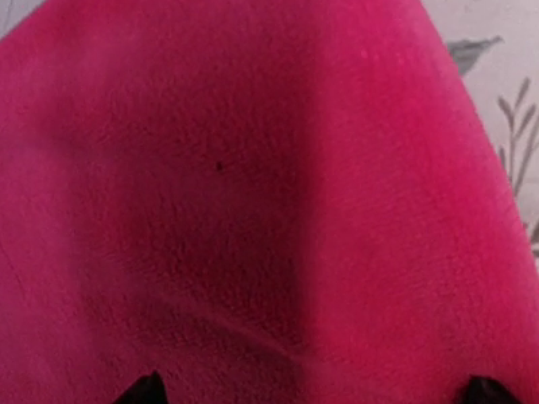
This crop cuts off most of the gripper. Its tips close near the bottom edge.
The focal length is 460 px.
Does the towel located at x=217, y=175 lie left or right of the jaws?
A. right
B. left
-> B.
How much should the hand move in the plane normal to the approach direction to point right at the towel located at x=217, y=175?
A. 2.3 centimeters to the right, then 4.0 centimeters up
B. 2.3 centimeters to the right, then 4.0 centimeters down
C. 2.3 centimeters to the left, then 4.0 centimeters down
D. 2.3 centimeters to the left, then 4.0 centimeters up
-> D.
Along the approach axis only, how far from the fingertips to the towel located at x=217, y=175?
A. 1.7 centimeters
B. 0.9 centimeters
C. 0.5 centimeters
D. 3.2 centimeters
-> D.
